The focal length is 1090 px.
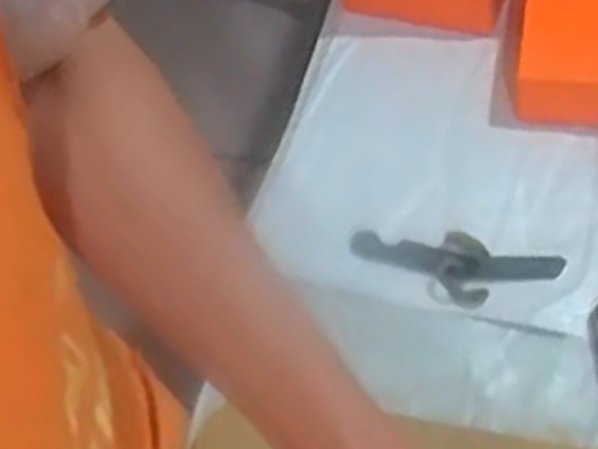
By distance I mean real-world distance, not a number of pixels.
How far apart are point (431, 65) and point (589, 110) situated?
0.133 m

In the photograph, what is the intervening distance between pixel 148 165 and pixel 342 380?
11.0cm

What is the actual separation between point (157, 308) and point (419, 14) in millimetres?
504

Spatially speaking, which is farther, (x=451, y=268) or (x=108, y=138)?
(x=451, y=268)

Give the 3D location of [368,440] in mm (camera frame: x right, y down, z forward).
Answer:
(27, 81, 413)

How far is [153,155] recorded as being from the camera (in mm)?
412

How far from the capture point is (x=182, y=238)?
41.3cm

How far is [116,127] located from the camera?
1.342 ft

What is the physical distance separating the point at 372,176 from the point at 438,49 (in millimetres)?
127

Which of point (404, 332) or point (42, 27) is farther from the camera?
point (404, 332)

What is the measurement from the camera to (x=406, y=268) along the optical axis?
746mm

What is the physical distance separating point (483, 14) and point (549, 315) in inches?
10.18

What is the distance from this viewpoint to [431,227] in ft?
2.512

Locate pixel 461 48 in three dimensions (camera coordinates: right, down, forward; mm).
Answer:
(128, -139, 848)

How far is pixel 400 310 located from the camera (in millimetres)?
731

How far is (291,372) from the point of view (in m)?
0.413

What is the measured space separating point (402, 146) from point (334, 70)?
9.4 cm

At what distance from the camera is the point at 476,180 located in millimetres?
778

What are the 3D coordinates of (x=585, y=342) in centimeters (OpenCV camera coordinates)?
(18.5, 7.6, 69.3)

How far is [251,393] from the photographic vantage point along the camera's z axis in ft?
1.359

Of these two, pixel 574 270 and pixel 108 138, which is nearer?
pixel 108 138
